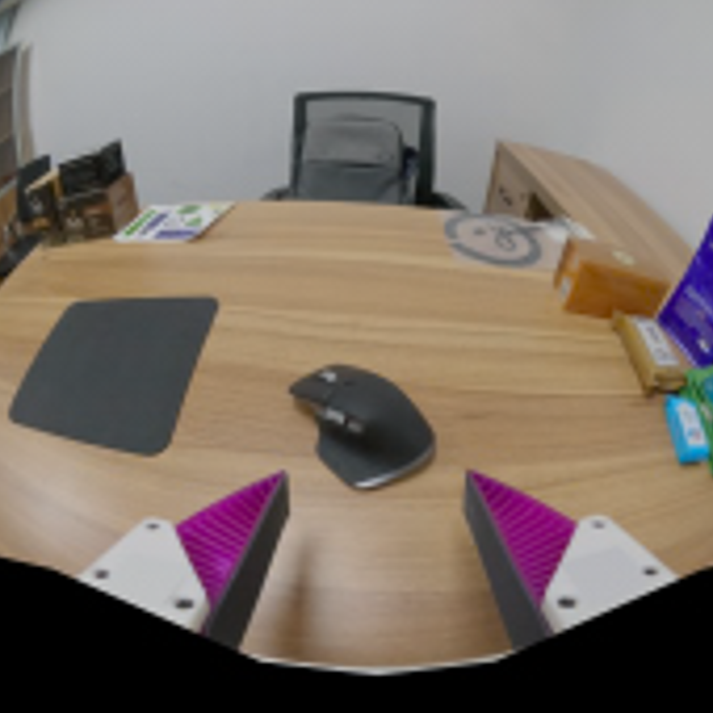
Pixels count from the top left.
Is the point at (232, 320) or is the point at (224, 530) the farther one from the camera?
point at (232, 320)

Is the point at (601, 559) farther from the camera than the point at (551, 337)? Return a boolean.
false

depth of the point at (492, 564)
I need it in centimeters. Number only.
10.5

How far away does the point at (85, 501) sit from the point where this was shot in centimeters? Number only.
22.8

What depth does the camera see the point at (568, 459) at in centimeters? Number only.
27.1

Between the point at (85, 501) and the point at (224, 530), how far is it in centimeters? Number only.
23.2

